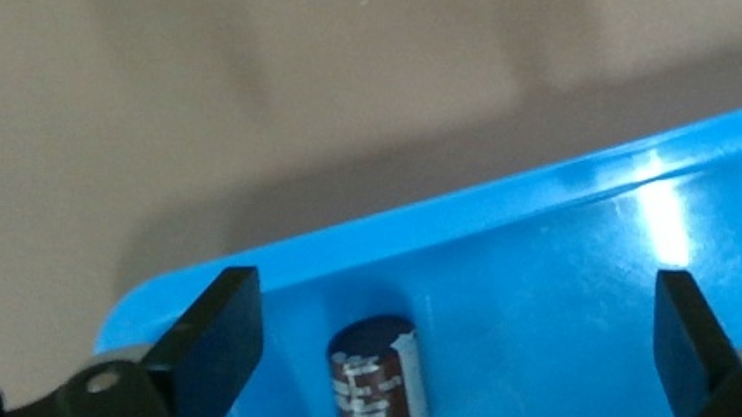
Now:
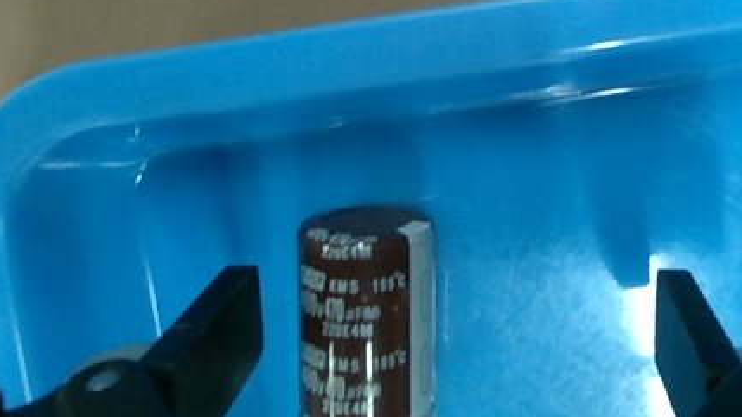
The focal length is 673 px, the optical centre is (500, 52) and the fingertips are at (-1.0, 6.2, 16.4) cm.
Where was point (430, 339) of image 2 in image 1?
[424, 409]
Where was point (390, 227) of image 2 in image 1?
[386, 344]
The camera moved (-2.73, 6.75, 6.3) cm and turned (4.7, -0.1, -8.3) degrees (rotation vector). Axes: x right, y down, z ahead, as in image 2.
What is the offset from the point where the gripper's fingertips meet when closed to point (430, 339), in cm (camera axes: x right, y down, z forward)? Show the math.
Match in image 1: (424, 409)
Lens distortion: small
Without the rotation = (424, 409) rotated by (-4.7, 0.1, 8.3) degrees = (364, 467)
Parallax in y = 467 - 339 = 128 px
Pixels from centre = 467 - 52 = 415 px
Depth = (focal length * move down - pixels from centre * move ahead) / parallax = (673 * 6.75 - 415 * 6.3) / 128 = (4542.75 - 2614.5) / 128 = 1928.25 / 128 = 15.1 cm
Right of the camera = (x - centre x) * depth / focal length = (430 - 500) * 15.1 / 673 = -1.6 cm
Down from the camera = (y - centre y) * depth / focal length = (339 - 52) * 15.1 / 673 = 6.4 cm
Offset = (right, down, depth) - fingertips = (-1.6, 6.4, 15.1) - (-1.0, 6.2, 16.4) = (-0.6, 0.2, -1.3) cm
Between the fingers? yes
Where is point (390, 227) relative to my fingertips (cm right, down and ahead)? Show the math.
Match in image 1: (386, 344)
Lens distortion: small
Without the rotation = (386, 344) rotated by (-4.7, 0.1, 8.3) degrees = (336, 391)
Parallax in y = 391 - 227 = 164 px
Pixels from centre = 391 - 52 = 339 px
Depth = (focal length * move down - pixels from centre * move ahead) / parallax = (673 * 6.75 - 339 * 6.3) / 164 = (4542.75 - 2135.7) / 164 = 2407.05 / 164 = 14.7 cm
Right of the camera = (x - centre x) * depth / focal length = (390 - 500) * 14.7 / 673 = -2.4 cm
Down from the camera = (y - centre y) * depth / focal length = (227 - 52) * 14.7 / 673 = 3.8 cm
Offset = (right, down, depth) - fingertips = (-2.4, 3.8, 14.7) - (-1.0, 6.2, 16.4) = (-1.4, -2.4, -1.7) cm
Between the fingers? no
